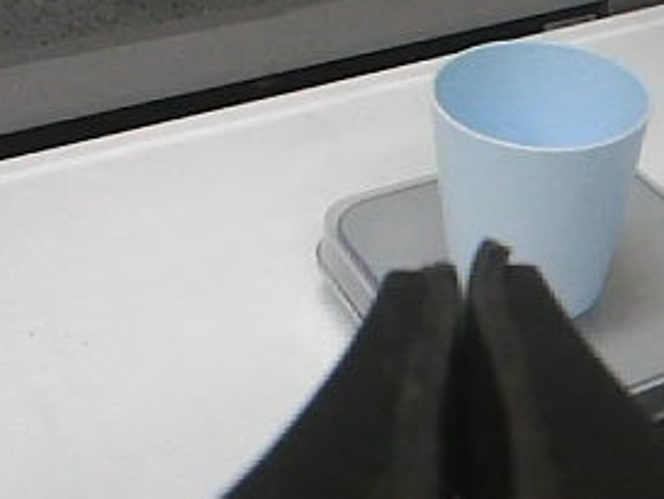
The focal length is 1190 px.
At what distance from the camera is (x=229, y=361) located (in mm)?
477

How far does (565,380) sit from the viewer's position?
0.095 meters

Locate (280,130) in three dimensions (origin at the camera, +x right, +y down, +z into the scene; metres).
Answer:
(-0.026, -0.061, 0.616)

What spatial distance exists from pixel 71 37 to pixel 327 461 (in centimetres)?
51.3

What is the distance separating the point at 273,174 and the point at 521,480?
19.87 inches

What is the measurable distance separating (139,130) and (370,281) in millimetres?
210

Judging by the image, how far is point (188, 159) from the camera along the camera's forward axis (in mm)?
594

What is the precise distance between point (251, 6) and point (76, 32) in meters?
0.086

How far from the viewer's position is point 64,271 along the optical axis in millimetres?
526

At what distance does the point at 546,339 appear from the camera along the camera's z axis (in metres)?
0.103

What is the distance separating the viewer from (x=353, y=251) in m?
0.469

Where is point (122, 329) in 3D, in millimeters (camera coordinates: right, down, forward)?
(-82, 30, 495)

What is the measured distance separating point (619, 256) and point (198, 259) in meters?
0.181

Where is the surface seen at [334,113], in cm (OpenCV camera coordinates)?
(0.1, -7.1, 62.8)

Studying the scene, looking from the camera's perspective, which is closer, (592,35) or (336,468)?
(336,468)

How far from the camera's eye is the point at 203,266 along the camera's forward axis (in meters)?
0.527

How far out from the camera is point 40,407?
1.512 ft

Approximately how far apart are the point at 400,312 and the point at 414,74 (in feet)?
1.848

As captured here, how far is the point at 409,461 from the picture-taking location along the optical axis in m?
0.083
